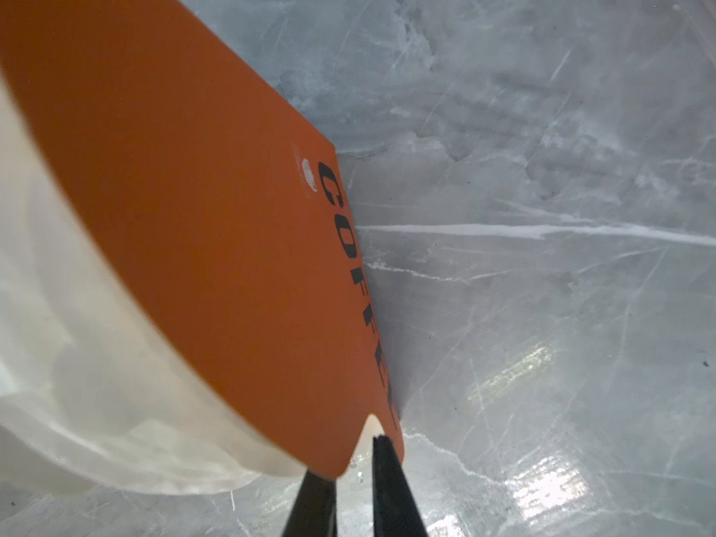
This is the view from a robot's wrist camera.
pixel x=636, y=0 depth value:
13.7 centimetres.
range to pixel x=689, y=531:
13.9 centimetres.
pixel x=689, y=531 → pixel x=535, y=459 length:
6.5 centimetres.
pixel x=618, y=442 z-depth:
14.2 centimetres.
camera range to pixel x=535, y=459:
14.7 centimetres.
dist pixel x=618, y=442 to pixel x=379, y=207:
14.0 centimetres.
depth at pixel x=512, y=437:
14.9 centimetres.
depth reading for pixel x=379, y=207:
15.5 centimetres.
